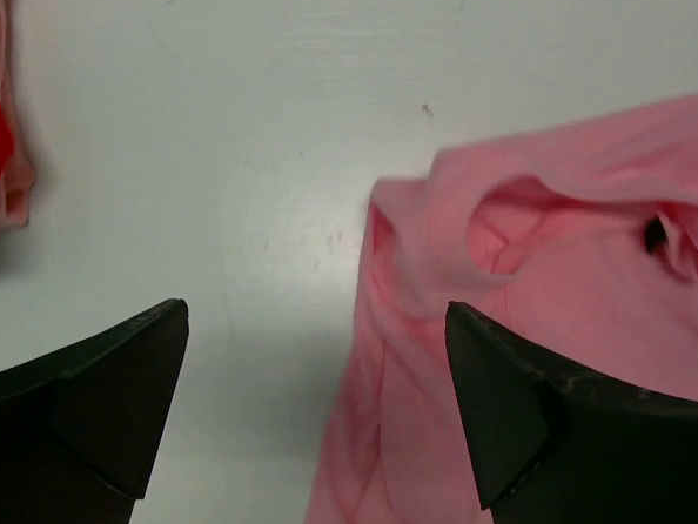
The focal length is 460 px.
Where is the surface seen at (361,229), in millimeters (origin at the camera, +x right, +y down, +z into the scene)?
(8, -21, 307)

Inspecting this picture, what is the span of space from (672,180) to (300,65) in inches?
10.05

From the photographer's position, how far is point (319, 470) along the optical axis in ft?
0.97

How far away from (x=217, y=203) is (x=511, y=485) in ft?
0.86

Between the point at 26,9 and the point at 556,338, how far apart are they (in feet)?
1.42

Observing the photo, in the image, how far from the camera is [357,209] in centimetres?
30.8

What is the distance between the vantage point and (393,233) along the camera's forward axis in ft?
0.98

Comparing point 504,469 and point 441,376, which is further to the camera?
point 441,376

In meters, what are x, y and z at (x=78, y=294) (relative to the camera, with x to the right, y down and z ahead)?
(-0.186, 0.022, 0.308)

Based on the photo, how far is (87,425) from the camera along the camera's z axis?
3.51 inches

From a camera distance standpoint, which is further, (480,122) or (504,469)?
(480,122)

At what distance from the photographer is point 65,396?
0.08 meters

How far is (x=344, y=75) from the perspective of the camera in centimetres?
31.3

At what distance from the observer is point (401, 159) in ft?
1.01

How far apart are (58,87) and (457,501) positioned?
1.283ft

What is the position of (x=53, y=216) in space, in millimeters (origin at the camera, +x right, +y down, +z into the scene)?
(-206, -32, 312)

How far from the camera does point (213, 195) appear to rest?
310 mm

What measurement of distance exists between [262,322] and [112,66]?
0.692 ft

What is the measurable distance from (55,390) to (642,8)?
39.1cm

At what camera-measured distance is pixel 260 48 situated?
12.43 inches

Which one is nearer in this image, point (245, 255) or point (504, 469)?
point (504, 469)
